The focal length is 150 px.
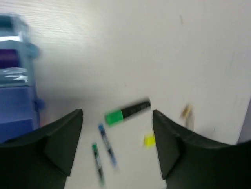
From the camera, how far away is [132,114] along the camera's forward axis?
327 mm

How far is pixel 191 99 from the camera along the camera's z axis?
413mm

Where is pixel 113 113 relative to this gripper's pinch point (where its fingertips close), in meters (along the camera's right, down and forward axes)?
(-0.012, 0.018, 0.160)

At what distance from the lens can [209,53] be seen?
15.51 inches

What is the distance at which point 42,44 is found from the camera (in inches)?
9.27

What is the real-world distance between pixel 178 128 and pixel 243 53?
0.508 meters

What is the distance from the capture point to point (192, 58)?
375mm

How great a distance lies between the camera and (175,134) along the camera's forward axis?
0.086m

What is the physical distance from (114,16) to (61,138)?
0.787ft

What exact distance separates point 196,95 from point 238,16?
0.773 feet

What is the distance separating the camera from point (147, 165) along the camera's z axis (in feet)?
1.341

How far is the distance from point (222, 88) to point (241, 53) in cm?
11.5

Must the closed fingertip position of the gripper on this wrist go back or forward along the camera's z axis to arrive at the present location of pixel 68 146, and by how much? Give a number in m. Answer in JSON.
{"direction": "back", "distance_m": 0.036}

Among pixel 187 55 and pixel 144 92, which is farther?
pixel 187 55

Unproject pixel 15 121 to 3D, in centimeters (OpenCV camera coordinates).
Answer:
(-17.2, 4.2, 24.5)

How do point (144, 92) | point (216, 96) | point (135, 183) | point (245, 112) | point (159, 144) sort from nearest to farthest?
point (159, 144) → point (144, 92) → point (135, 183) → point (216, 96) → point (245, 112)

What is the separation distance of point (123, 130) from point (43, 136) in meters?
0.271

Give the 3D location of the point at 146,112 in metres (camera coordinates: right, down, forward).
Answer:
(0.057, 0.039, 0.360)

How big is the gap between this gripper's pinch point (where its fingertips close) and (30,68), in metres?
0.140

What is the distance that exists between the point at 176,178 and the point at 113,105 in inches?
9.45

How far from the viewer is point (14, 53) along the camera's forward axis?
0.713 feet

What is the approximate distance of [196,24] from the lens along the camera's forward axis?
352 mm

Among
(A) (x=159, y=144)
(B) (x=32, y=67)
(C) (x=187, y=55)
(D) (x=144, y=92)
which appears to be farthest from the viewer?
(C) (x=187, y=55)

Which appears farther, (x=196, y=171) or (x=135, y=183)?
(x=135, y=183)

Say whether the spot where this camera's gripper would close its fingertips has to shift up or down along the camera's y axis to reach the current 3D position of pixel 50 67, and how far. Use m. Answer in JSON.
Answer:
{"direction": "up", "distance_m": 0.063}

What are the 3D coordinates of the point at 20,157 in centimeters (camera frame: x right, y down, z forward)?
(-4.1, 2.5, 6.1)

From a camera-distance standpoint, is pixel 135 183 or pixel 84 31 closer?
pixel 84 31
